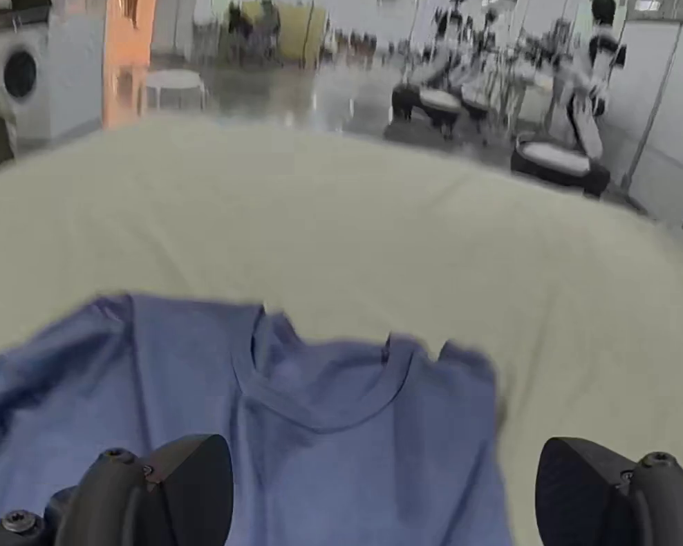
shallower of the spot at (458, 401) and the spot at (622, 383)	the spot at (458, 401)
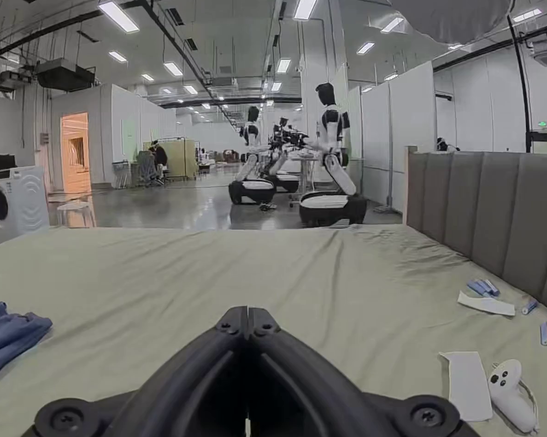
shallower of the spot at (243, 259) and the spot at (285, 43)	the spot at (243, 259)
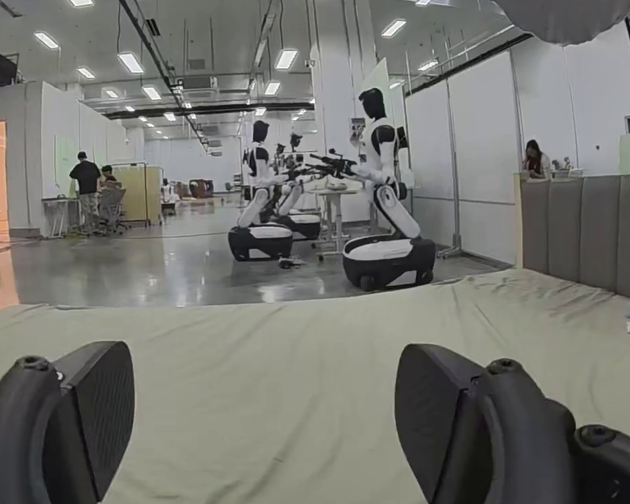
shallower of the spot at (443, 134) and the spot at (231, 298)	the spot at (231, 298)
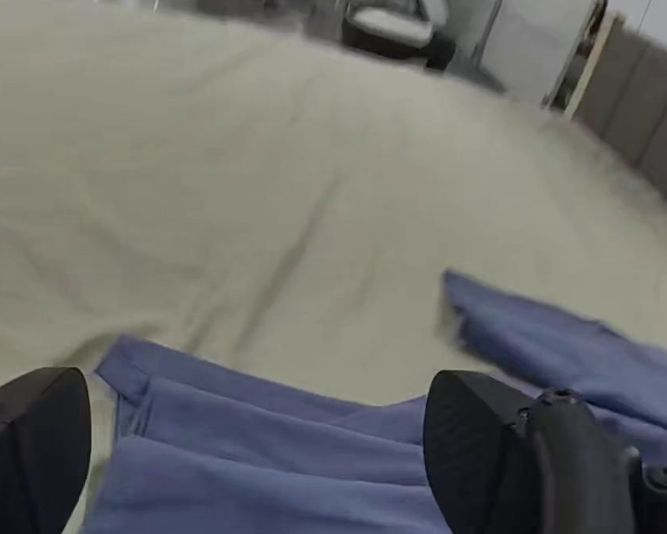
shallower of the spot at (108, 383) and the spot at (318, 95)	the spot at (108, 383)
